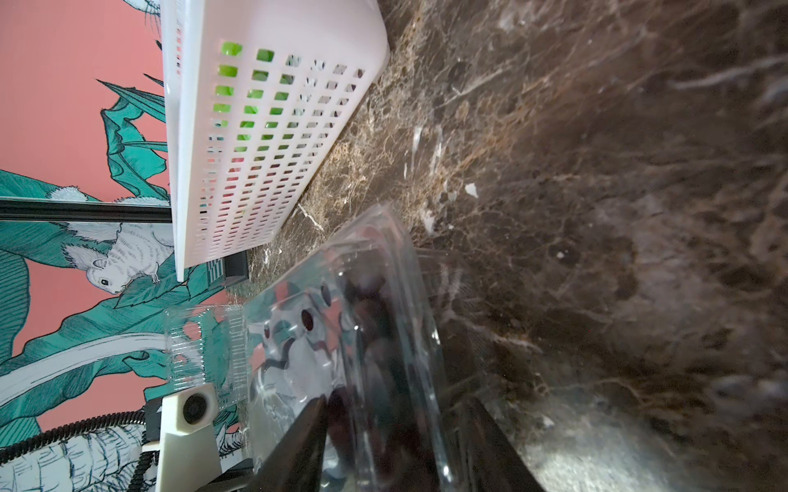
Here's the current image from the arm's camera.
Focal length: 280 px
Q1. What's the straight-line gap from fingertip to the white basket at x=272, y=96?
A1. 6.0 inches

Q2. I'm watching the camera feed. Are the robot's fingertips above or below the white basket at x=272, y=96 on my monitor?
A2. below

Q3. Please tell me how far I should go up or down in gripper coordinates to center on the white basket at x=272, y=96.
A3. 3.6 inches up

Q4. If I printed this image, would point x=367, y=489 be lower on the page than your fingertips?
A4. yes

